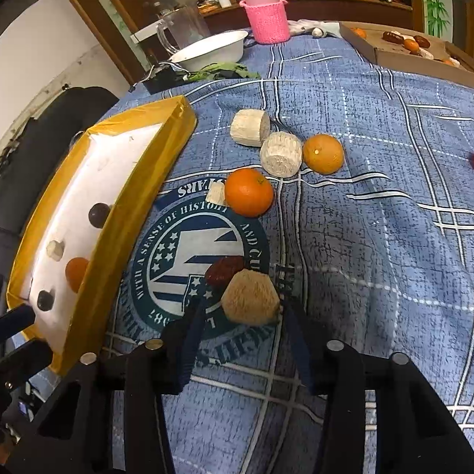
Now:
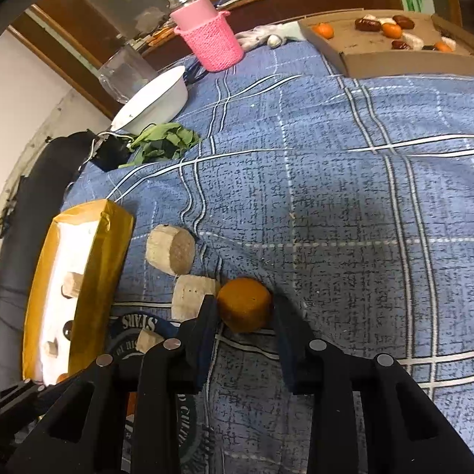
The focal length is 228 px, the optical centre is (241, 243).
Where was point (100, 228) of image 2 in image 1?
[174, 113]
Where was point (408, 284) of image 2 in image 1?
[424, 166]
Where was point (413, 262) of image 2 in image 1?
[424, 157]
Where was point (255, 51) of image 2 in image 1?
[299, 37]
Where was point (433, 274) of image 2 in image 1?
[438, 165]
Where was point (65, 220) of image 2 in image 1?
[103, 129]
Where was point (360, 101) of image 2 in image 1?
[386, 78]
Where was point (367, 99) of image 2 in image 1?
[391, 77]
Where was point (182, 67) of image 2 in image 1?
[244, 32]
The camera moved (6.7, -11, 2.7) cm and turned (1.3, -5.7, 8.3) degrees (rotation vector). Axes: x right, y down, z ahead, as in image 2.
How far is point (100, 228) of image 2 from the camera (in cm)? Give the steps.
Same point in image 1: (174, 113)
Lens distortion: too large to triangulate
Depth ≈ 18.9 cm
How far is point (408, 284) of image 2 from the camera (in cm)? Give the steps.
Same point in image 1: (424, 166)
Lens distortion: too large to triangulate
Depth ≈ 10.1 cm
